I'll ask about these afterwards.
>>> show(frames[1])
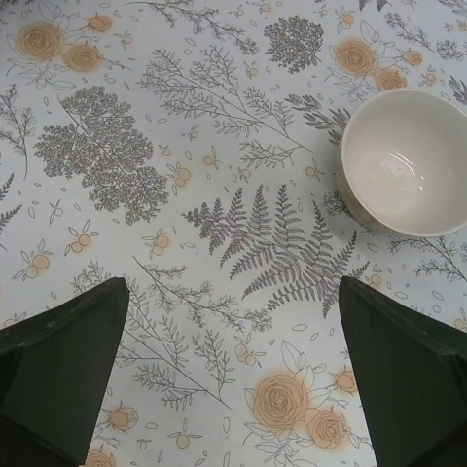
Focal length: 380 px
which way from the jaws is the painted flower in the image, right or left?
Left
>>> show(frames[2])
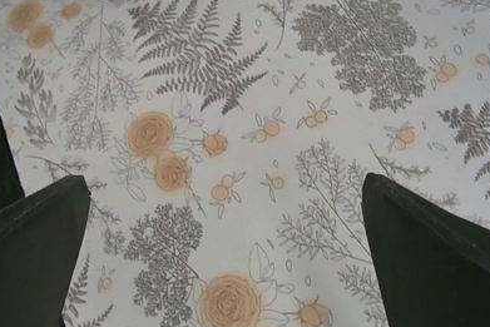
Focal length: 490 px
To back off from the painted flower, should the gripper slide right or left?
Right
